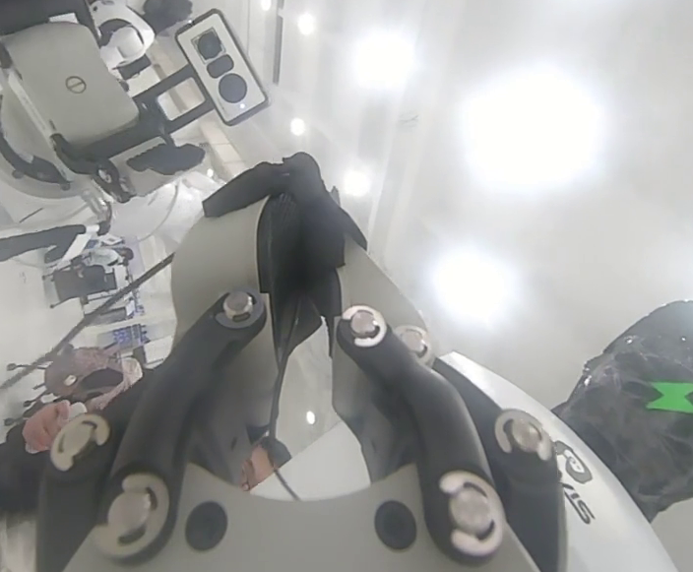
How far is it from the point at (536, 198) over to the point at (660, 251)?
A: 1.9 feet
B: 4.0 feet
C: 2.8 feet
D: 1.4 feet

C

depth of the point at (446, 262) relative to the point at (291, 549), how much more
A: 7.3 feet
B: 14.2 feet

B

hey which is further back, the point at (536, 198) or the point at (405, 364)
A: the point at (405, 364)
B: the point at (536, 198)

B

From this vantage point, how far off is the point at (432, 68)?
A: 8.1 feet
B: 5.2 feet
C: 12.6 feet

C

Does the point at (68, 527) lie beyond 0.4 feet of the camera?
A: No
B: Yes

A

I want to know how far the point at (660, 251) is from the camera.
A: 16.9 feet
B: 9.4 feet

B

